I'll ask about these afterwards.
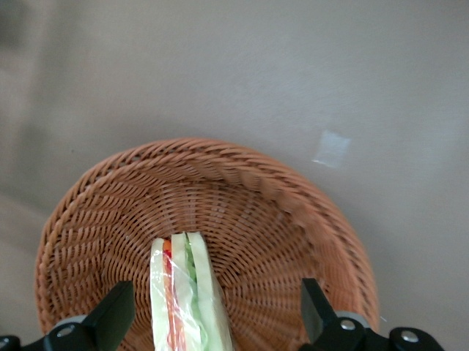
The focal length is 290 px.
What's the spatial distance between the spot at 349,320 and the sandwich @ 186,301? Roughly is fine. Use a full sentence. The real-world distance between the spot at 349,320 and the sandwich @ 186,301 is approximately 14 centimetres.
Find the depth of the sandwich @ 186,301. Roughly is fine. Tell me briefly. The sandwich @ 186,301 appears at a camera distance of 22 centimetres.
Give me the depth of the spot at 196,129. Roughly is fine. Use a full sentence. From the lens, the spot at 196,129 is about 27 centimetres away.
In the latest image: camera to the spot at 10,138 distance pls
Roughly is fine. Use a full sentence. From the lens, the spot at 10,138 is about 29 centimetres away.
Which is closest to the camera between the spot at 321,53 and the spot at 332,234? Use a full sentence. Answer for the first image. In the comparison between the spot at 321,53 and the spot at 332,234, the closer to the camera is the spot at 332,234.
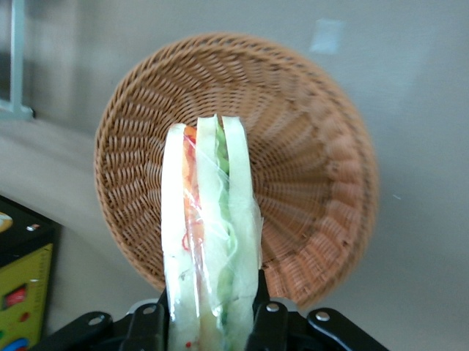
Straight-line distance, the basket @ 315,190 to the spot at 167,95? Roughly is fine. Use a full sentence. The spot at 167,95 lies at a distance from the basket @ 315,190 of about 19 centimetres.
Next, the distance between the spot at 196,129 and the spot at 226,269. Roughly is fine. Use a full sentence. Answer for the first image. In the real scene, the spot at 196,129 and the spot at 226,269 are separated by 14 centimetres, point to point.
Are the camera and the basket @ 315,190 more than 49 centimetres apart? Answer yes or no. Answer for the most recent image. No
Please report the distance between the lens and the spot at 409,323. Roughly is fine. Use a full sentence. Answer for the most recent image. The estimated depth of the spot at 409,323 from the camera is 32 centimetres.
